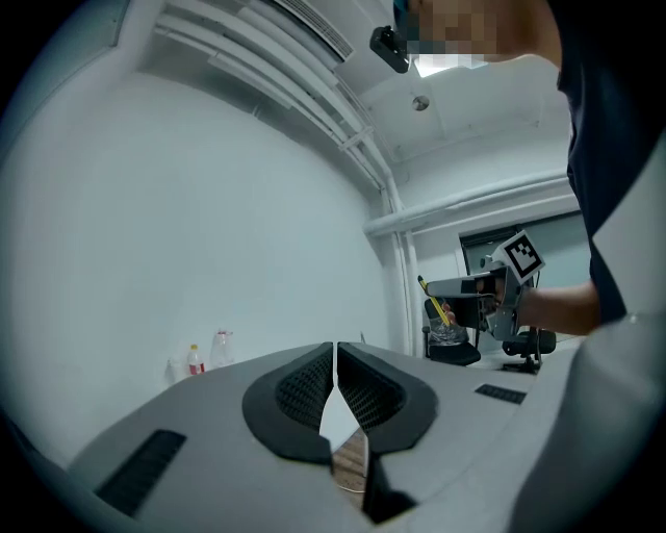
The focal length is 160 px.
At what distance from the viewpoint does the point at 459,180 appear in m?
1.739

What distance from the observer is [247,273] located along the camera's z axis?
809mm

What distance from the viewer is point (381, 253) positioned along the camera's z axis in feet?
7.929

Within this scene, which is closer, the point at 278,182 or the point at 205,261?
the point at 205,261

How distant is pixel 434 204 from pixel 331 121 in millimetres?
1481

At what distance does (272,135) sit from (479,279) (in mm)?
1687

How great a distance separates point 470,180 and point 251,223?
273.1 centimetres

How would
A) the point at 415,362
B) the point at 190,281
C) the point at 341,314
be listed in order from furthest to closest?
the point at 341,314 → the point at 190,281 → the point at 415,362

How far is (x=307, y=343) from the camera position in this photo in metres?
1.034

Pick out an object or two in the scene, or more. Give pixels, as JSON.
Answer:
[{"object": "knife", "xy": [437, 307]}]

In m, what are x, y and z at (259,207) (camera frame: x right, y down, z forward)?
(-0.490, -0.384, 0.940)

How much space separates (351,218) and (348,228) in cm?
20.5

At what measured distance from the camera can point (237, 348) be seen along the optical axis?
0.675 meters

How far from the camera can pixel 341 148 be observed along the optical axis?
60.43 inches

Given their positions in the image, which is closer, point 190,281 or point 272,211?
point 190,281

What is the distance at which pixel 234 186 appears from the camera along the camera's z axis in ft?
2.668

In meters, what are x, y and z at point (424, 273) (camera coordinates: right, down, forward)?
(1.272, 0.104, 2.048)

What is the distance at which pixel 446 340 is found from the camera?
1.615 m
